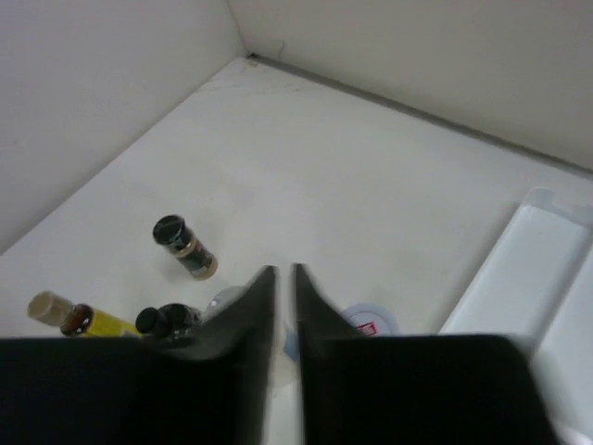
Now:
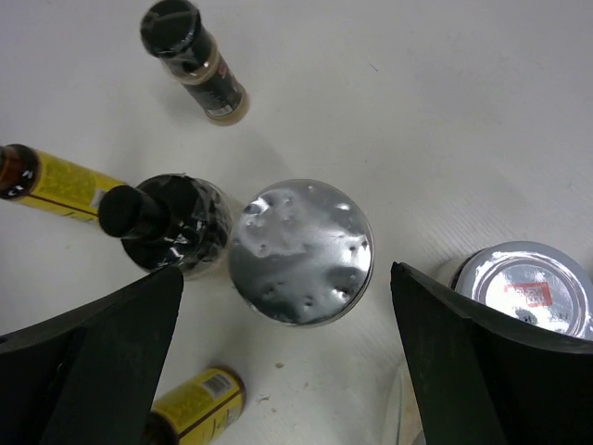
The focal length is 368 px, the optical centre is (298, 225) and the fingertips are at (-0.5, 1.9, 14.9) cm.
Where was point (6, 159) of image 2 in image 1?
[75, 312]
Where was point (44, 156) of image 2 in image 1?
[95, 309]
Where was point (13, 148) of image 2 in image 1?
[80, 306]
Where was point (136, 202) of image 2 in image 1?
[156, 315]
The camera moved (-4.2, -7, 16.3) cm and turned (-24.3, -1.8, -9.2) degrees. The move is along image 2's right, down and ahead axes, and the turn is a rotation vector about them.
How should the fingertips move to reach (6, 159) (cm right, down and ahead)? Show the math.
Match in image 1: (75, 312)
Lens distortion: small
Corrected for the turn = (75, 312) rotated by (24.3, 1.8, 9.2) degrees = (90, 118)
Disparity in x = 90 − 6 = 84 px
Pixels from centre = 90 − 298 = -208 px
Depth = (focal length × move right − pixels from centre × move ahead) ÷ disparity = (368 × (-4.2) − (-208) × 16.3) ÷ 84 = (-1545.6 − (-3390.4)) ÷ 84 = 1844.8 ÷ 84 = 22.0 cm
Right of the camera ≈ -17.8 cm
Down from the camera ≈ -3.9 cm
From the fingertips = (right, down, depth) − fingertips = (-17.8, -3.9, 22.0) − (-0.5, 1.9, 14.9) = (-17.3, -5.8, 7.1) cm
If I closed now, would that point be between the fingertips? no
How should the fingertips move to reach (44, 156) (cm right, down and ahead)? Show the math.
Match in image 1: (95, 309)
Lens distortion: small
Corrected for the turn = (95, 309) rotated by (24.3, 1.8, 9.2) degrees = (109, 118)
Disparity in x = 109 − 44 = 65 px
Pixels from centre = 109 − 298 = -189 px
Depth = (focal length × move right − pixels from centre × move ahead) ÷ disparity = (368 × (-4.2) − (-189) × 16.3) ÷ 65 = (-1545.6 − (-3080.7)) ÷ 65 = 1535.1 ÷ 65 = 23.6 cm
Right of the camera ≈ -16.5 cm
Down from the camera ≈ -4.5 cm
From the fingertips = (right, down, depth) − fingertips = (-16.5, -4.5, 23.6) − (-0.5, 1.9, 14.9) = (-16.0, -6.4, 8.7) cm
If I closed now, would that point be between the fingertips? no
